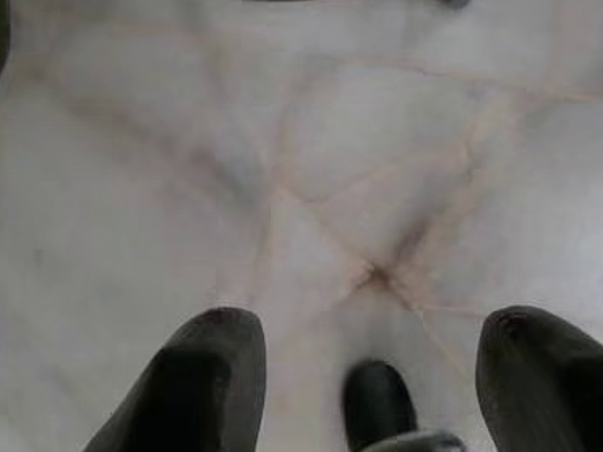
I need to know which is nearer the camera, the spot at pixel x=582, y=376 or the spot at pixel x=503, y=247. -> The spot at pixel x=582, y=376
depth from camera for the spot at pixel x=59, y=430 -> 696 mm
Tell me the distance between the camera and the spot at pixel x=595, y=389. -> 68 mm
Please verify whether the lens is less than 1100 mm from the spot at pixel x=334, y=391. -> Yes
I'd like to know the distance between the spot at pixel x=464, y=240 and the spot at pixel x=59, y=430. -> 473 mm
